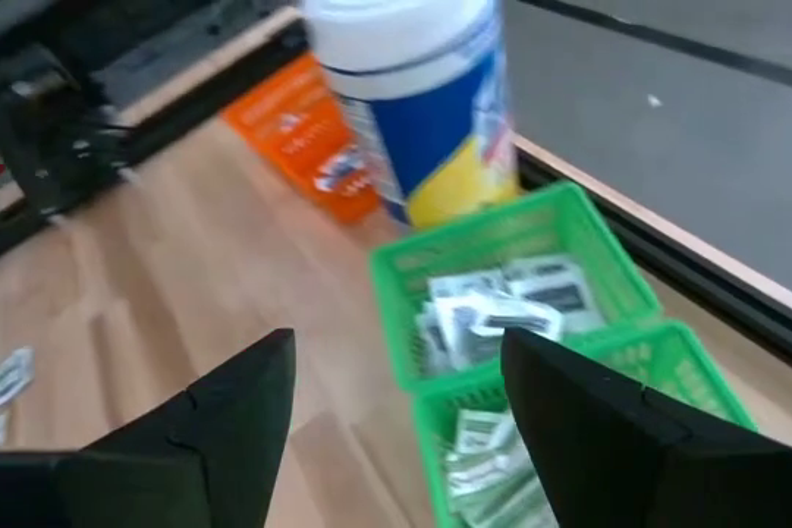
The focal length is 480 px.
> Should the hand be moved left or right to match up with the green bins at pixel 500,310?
Right
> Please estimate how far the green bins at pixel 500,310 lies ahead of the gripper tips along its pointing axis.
~18.2 centimetres
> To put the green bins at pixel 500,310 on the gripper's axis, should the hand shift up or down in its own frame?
Down
